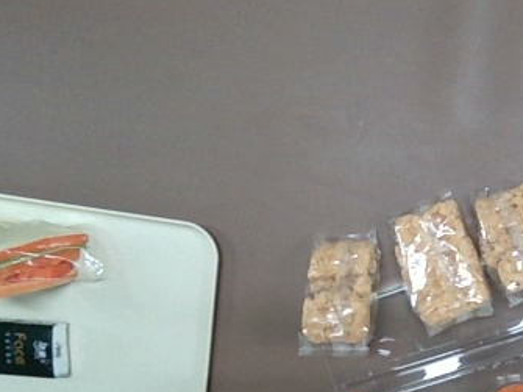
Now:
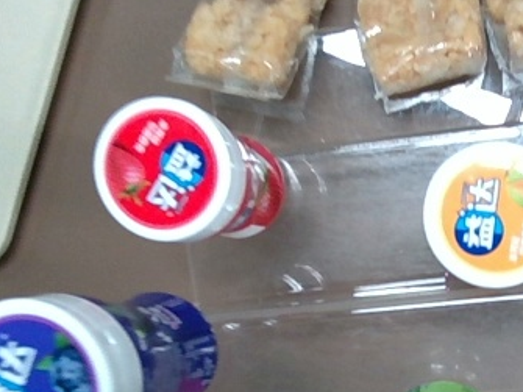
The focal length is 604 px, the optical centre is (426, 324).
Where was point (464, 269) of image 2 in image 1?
out of view
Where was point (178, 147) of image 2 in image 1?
out of view
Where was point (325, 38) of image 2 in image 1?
[381, 288]
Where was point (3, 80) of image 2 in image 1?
[175, 353]
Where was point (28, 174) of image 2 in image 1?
out of view
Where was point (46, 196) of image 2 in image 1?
out of view
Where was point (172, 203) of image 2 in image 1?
out of view
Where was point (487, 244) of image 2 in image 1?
out of view
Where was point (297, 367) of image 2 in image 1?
out of view
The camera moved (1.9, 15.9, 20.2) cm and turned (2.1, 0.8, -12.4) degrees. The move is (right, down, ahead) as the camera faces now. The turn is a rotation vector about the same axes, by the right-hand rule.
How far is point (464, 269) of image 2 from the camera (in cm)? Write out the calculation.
Same point in image 1: out of view, so can't triangulate
Depth ≈ 22.9 cm
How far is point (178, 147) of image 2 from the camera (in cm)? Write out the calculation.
Same point in image 1: out of view, so can't triangulate
Depth ≈ 22.8 cm
